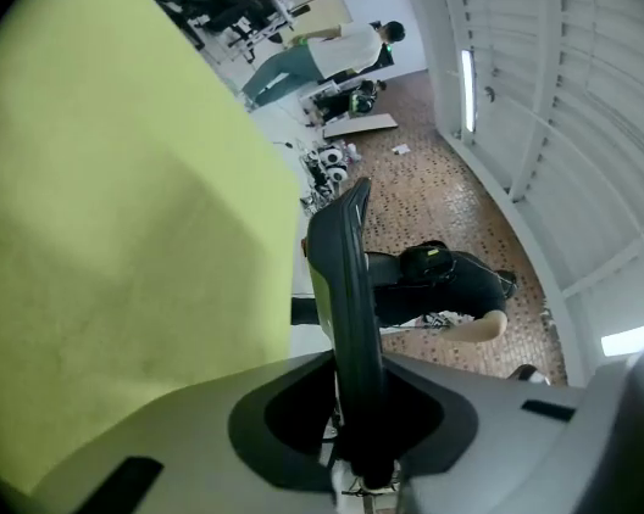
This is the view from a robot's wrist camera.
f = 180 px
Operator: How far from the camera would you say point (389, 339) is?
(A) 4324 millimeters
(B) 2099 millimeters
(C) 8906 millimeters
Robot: (B)
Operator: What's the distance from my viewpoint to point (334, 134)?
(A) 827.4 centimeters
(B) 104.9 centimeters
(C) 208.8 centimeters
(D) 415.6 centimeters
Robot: (D)
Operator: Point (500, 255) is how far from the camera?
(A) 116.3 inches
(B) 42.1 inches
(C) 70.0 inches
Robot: (C)
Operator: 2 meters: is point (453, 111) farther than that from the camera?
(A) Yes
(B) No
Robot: (A)
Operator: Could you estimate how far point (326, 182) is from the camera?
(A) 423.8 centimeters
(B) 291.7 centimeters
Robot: (B)
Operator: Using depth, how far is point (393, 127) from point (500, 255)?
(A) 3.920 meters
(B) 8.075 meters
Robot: (A)
